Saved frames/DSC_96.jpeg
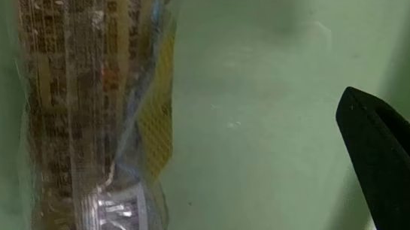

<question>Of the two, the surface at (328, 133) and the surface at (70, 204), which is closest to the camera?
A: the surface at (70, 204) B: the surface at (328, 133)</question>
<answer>A</answer>
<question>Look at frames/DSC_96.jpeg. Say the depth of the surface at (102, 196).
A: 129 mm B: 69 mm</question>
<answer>A</answer>
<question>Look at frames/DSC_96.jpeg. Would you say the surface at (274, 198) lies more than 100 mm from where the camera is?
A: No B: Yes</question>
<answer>B</answer>
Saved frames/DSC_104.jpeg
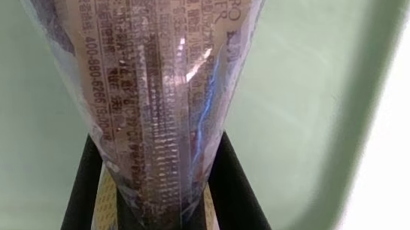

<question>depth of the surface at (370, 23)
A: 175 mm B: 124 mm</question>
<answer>A</answer>
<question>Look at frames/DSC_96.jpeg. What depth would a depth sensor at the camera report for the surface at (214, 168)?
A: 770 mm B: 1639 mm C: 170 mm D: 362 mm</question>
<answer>C</answer>
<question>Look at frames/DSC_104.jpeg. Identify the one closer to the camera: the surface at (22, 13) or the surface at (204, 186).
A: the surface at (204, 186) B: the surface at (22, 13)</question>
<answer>A</answer>
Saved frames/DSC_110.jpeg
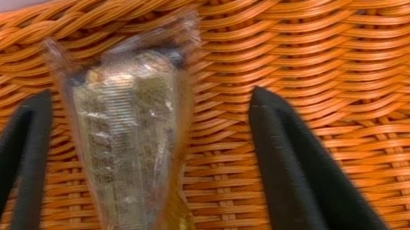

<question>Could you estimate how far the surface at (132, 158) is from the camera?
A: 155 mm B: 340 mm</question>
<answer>A</answer>
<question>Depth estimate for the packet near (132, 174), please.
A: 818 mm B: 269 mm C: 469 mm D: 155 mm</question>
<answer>D</answer>
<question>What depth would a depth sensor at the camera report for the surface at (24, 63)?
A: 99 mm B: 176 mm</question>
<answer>B</answer>
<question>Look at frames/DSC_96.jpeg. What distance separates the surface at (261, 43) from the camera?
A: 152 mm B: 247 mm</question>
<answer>A</answer>
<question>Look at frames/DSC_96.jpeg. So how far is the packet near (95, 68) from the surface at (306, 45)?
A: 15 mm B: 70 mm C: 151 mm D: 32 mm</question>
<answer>B</answer>
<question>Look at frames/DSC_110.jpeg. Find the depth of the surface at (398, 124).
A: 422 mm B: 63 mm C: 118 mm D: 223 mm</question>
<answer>D</answer>
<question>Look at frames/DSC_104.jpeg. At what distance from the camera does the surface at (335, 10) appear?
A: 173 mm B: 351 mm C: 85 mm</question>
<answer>A</answer>
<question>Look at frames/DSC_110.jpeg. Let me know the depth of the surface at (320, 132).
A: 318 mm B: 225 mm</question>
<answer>B</answer>
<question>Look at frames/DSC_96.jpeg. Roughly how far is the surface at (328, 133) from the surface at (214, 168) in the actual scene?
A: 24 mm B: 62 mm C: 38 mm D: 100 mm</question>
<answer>C</answer>
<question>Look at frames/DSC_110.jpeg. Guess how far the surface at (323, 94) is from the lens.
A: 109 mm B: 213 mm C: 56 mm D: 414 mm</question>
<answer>B</answer>
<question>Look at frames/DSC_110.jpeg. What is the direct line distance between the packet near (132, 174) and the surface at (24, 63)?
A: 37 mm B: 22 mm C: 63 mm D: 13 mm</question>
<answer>C</answer>
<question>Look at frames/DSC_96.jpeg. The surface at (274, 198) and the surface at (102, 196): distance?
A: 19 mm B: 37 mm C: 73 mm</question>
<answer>C</answer>
